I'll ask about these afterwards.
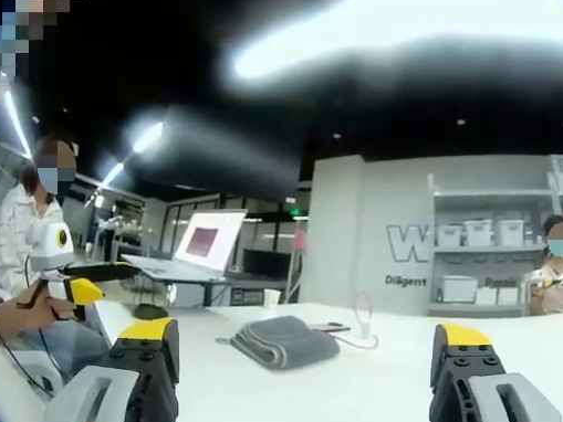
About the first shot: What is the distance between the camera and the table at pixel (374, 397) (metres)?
0.25 m

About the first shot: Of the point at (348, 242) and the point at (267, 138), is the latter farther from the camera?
no

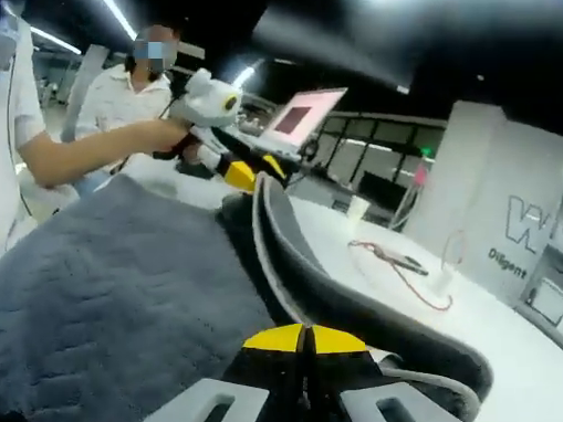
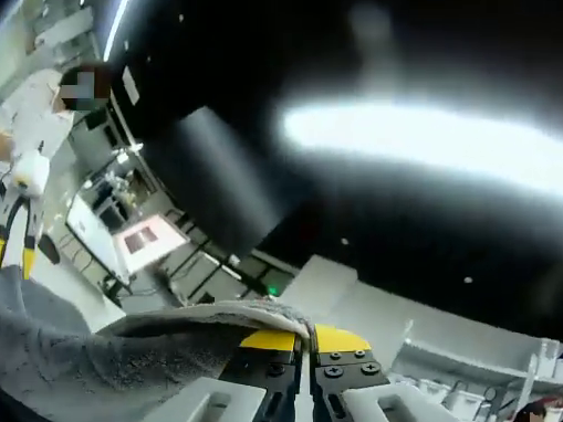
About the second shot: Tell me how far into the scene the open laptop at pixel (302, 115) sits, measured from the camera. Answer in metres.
0.69 m

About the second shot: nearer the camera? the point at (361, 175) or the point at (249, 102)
the point at (361, 175)

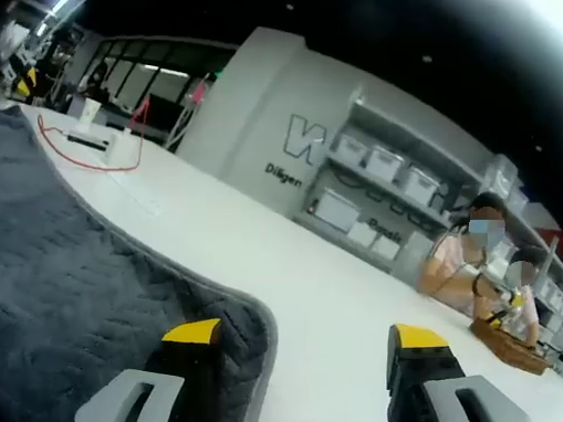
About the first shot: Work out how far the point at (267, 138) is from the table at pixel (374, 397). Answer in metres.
0.84 m

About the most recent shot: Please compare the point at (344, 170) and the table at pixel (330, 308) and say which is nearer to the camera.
the table at pixel (330, 308)

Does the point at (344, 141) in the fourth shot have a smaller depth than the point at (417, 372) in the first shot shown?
no

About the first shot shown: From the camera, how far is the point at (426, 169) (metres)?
2.62 m

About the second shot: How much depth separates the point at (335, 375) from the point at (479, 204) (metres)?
1.84 m

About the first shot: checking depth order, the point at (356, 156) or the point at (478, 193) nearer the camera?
the point at (478, 193)

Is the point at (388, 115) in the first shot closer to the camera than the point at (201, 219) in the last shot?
no

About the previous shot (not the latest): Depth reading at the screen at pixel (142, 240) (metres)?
0.71 m

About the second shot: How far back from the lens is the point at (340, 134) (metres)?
4.79 m

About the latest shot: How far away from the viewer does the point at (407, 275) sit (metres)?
1.14 m

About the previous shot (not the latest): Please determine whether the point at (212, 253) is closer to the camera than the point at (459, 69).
no

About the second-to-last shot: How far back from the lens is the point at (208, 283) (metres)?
4.39 m

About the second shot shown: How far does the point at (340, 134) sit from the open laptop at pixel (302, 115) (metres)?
4.48 m

